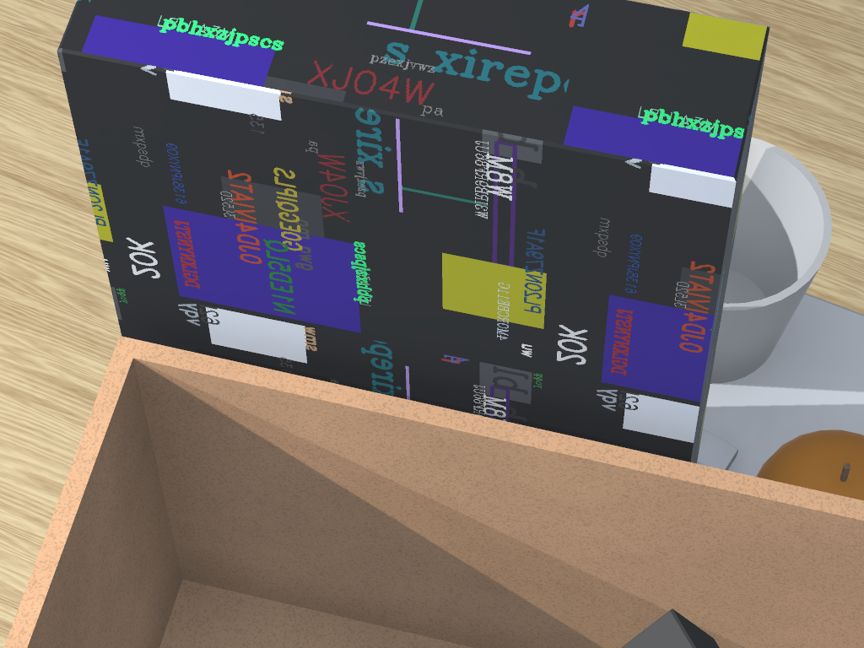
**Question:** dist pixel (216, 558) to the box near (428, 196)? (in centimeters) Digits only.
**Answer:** 25.4

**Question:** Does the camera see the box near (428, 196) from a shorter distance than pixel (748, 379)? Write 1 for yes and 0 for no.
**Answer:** 1

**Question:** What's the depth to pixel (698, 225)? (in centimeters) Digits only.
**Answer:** 71.2

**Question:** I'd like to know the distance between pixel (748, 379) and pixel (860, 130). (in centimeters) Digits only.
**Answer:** 106.6

